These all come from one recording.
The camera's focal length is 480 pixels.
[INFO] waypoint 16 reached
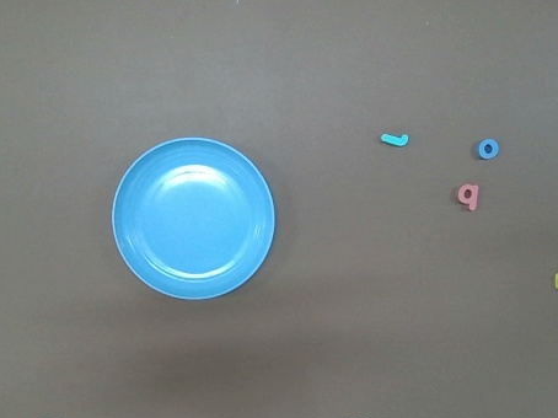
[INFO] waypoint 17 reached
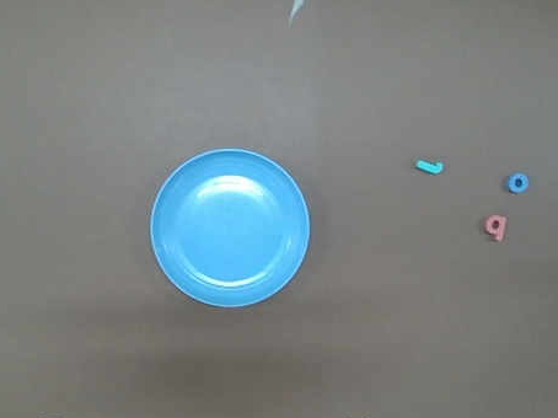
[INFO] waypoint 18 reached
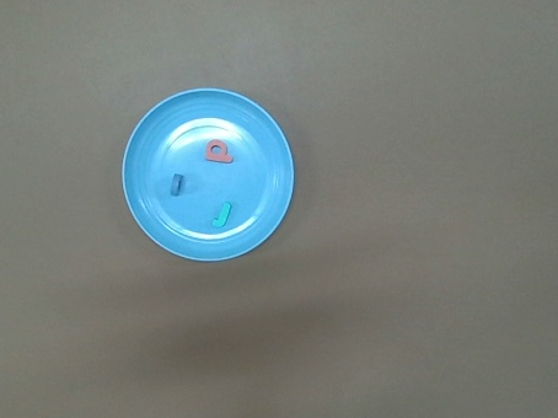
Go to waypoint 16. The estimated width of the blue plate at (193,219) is 19.9 cm.
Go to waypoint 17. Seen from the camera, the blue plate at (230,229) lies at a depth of 61.2 cm.
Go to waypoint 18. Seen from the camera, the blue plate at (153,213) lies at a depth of 56.9 cm.
